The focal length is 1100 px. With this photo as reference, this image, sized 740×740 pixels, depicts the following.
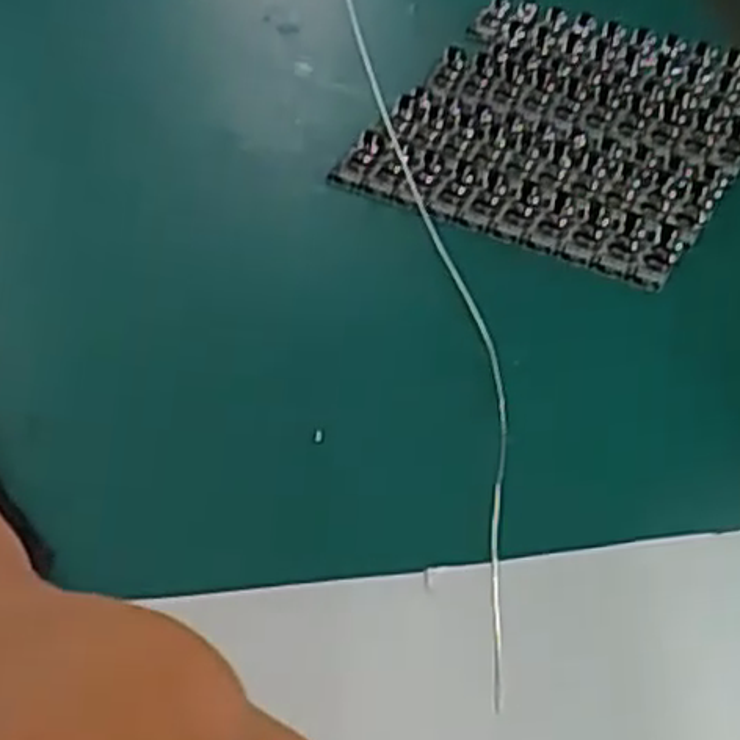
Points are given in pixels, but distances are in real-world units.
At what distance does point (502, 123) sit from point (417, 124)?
2.7 cm

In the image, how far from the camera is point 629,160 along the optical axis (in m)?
0.335

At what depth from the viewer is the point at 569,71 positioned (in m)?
0.373

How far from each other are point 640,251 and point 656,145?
0.051m

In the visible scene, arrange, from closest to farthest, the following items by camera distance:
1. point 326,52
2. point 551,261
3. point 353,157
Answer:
point 551,261
point 353,157
point 326,52

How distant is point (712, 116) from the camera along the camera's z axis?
0.349m

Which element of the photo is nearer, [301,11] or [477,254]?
[477,254]

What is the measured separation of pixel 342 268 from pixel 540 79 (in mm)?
90

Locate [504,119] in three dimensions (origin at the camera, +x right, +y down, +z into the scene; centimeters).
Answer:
(4.3, -7.9, 35.3)

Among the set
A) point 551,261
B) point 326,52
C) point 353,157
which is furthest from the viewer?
point 326,52

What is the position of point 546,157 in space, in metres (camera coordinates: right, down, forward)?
(0.054, -0.065, 0.339)

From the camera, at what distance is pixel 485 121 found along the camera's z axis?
0.354m

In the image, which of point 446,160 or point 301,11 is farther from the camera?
point 301,11

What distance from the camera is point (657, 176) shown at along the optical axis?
0.329 meters

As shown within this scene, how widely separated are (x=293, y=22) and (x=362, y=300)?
0.121 meters

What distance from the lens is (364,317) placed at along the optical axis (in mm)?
380

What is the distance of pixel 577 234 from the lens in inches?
12.52

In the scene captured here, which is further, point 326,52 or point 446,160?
point 326,52

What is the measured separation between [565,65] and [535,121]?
0.113ft

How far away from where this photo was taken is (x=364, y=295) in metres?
0.373

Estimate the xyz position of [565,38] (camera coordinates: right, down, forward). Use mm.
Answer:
(68, -115, 388)

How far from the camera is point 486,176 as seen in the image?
0.335 meters

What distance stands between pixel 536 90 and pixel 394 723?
0.739 feet
